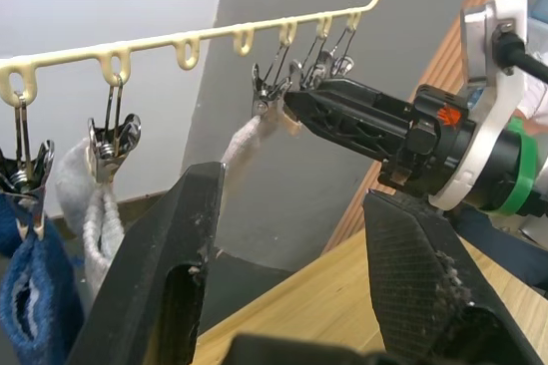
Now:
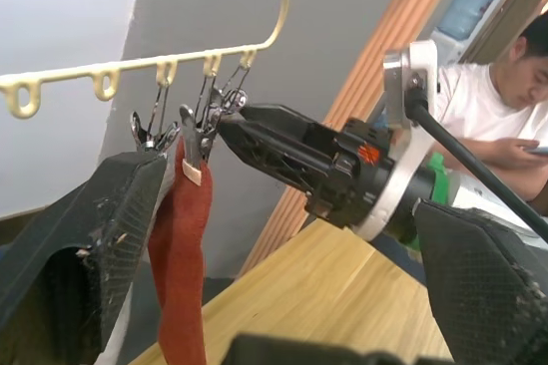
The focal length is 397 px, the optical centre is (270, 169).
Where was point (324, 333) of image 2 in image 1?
hidden
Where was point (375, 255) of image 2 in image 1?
hidden
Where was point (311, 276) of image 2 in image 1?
hidden
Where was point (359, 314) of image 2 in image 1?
hidden
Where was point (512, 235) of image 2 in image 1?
on the gripper
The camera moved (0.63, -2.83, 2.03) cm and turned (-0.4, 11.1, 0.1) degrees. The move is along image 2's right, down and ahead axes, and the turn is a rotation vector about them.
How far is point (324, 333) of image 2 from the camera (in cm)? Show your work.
In image 1: hidden, so can't triangulate
Depth ≈ 44.6 cm
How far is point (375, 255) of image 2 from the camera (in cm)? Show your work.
In image 1: hidden, so can't triangulate
Depth ≈ 58.2 cm
